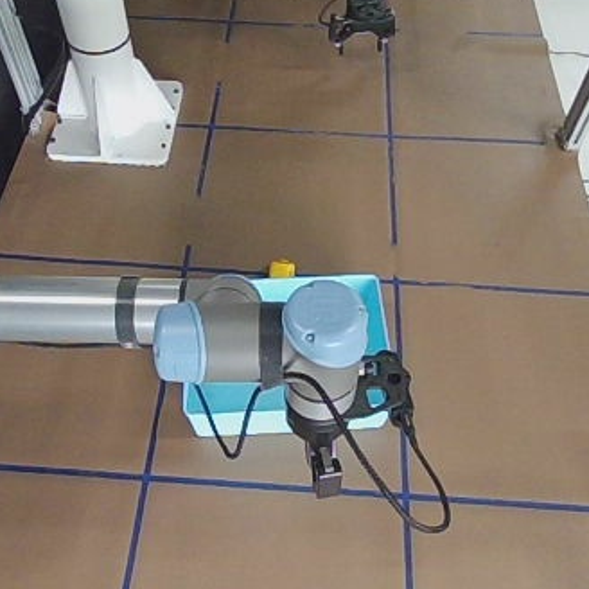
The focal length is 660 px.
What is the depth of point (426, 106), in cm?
152.6
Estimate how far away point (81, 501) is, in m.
1.004
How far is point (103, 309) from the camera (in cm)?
71.9
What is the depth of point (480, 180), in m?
1.394
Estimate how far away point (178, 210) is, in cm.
134.0
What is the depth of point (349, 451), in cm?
104.8
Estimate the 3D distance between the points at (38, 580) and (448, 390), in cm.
69.4
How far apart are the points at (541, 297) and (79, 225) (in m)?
0.895
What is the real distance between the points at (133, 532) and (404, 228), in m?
0.748
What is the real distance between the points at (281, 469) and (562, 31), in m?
1.538
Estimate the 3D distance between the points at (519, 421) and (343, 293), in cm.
63.5
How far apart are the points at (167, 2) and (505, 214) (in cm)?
106.3
